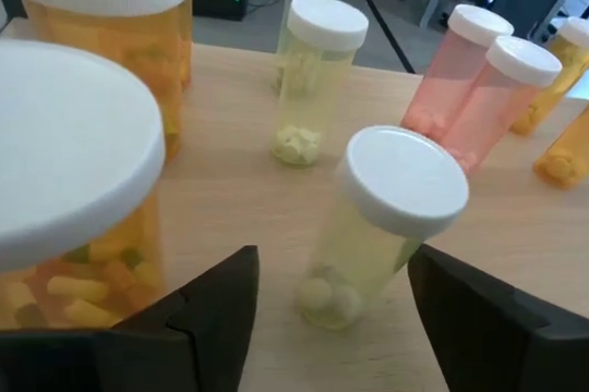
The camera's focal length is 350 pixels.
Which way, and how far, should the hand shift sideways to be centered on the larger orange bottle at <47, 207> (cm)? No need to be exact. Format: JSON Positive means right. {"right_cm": -4}
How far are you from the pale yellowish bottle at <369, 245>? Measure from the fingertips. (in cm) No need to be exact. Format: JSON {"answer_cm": 4}
